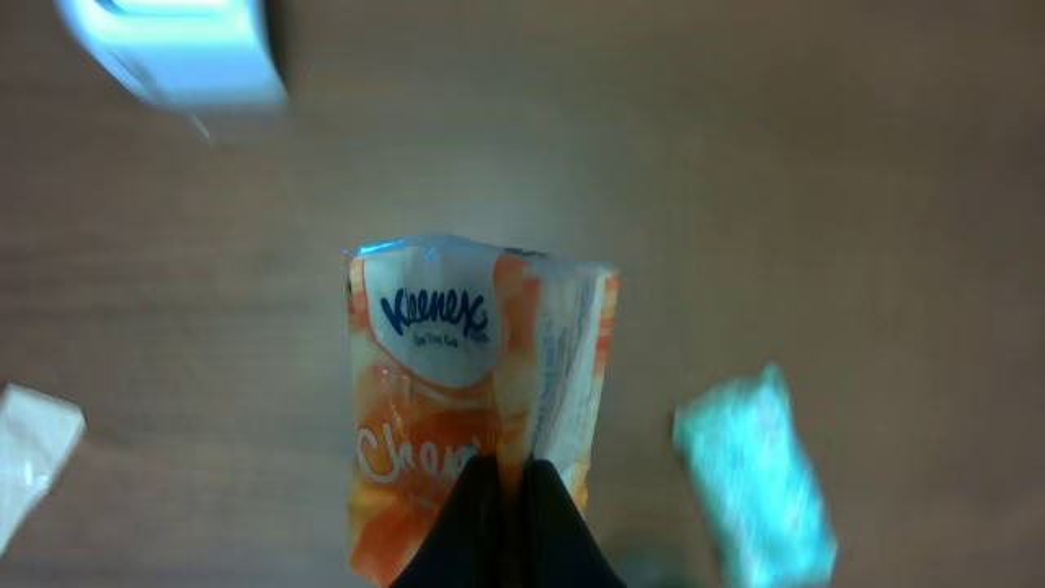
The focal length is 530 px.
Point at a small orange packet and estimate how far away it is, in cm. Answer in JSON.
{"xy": [480, 319], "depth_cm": 9.1}
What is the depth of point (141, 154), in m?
0.325
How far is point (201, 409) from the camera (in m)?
0.319
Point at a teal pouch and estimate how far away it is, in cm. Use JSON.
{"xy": [738, 443], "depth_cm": 34.2}
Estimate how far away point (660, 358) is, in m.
0.355
